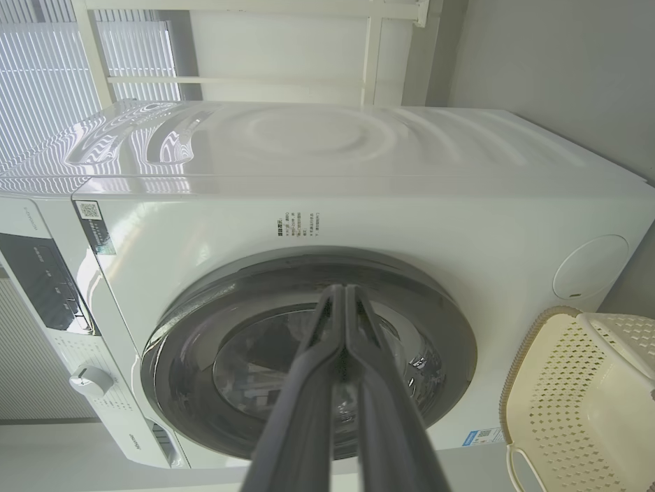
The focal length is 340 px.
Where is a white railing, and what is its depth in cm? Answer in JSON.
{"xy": [380, 10], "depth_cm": 103.9}
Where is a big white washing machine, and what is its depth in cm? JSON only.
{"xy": [178, 221], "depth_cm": 36.6}
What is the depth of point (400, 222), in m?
0.39
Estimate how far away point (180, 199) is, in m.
0.36
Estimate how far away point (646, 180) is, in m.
0.46
